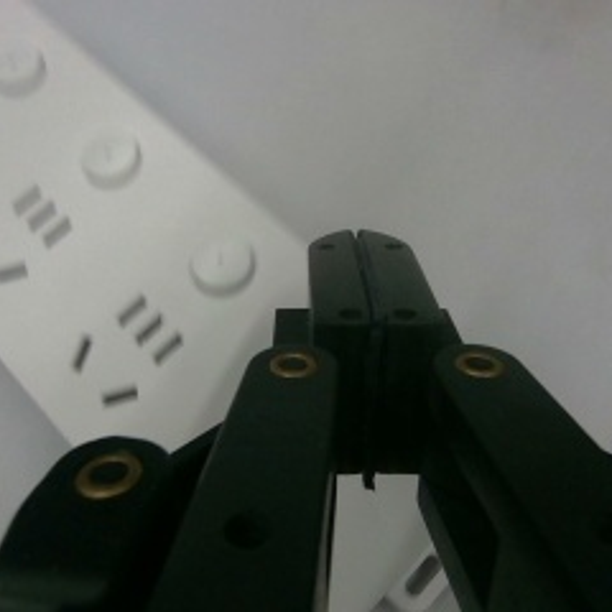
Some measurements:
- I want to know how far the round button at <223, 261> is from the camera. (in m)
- About 0.13 m.
